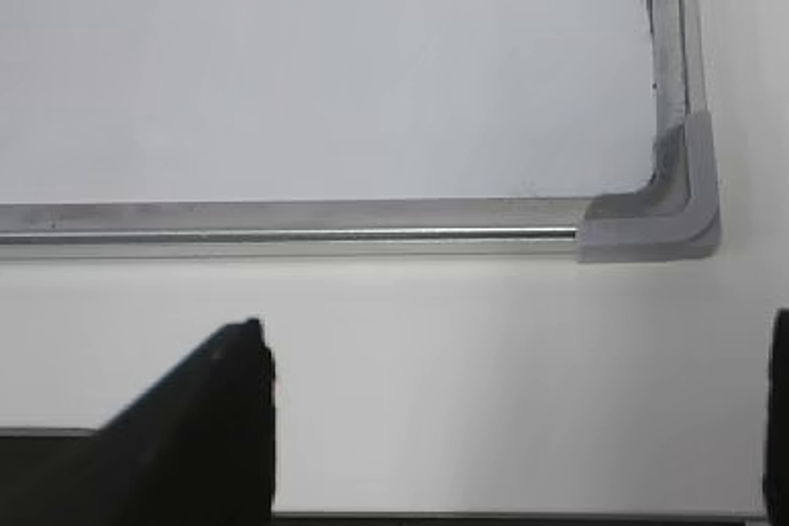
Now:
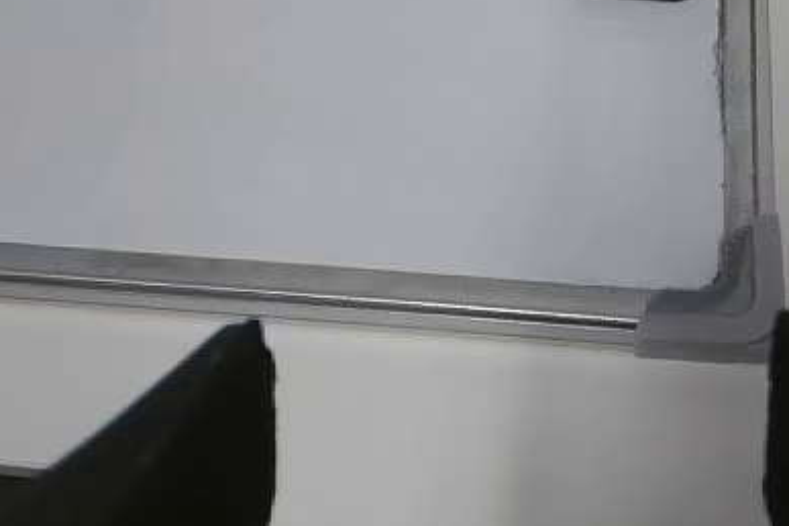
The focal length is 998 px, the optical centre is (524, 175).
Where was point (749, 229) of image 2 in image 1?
[681, 128]
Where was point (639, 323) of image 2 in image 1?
[578, 230]
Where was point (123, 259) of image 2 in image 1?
[52, 212]
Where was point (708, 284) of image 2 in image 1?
[644, 186]
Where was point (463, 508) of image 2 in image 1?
[420, 426]
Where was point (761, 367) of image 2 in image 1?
[701, 263]
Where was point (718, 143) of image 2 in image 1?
[647, 44]
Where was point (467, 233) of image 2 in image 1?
[402, 156]
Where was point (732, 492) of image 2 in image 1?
[680, 385]
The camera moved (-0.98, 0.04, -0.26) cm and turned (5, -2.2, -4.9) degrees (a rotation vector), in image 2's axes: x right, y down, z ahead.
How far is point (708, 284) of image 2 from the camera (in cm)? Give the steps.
In image 1: (644, 186)
Lens distortion: small
With the camera's turn undone = (644, 186) rotated by (-5, 2.2, 4.9) degrees = (679, 286)
Parallax in x = 679 - 708 = -29 px
Pixels from centre = 679 - 524 = 155 px
Depth = (focal length × move right - pixels from centre × move ahead) / parallax = (998 × (-0.98) - 155 × (-0.26)) / (-29) = (-978.04 - (-40.3)) / (-29) = -937.74 / (-29) = 32.3 cm
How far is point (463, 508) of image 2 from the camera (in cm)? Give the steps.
In image 1: (420, 426)
Lens distortion: small
With the camera's turn undone = (420, 426) rotated by (-5, 2.2, 4.9) degrees = (431, 511)
Parallax in x = 431 - 463 = -32 px
Pixels from centre = 431 - 524 = -93 px
Depth = (focal length × move right - pixels from centre × move ahead) / parallax = (998 × (-0.98) - (-93) × (-0.26)) / (-32) = (-978.04 - 24.18) / (-32) = -1002.22 / (-32) = 31.3 cm
